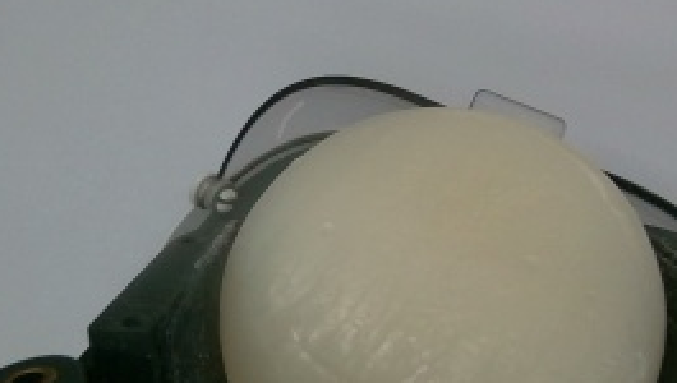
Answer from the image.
From the viewpoint of this photo, point column 346, row 6 is 23 cm away.
Between point column 282, row 345 and point column 466, row 75, the one closer to the camera is point column 282, row 345.
The depth of point column 172, row 54 is 24 cm.
Point column 100, row 113 is at a depth of 23 cm.
From the viewpoint of this photo, point column 26, row 93 is 25 cm away.
The camera sees point column 39, row 77 at a depth of 25 cm.
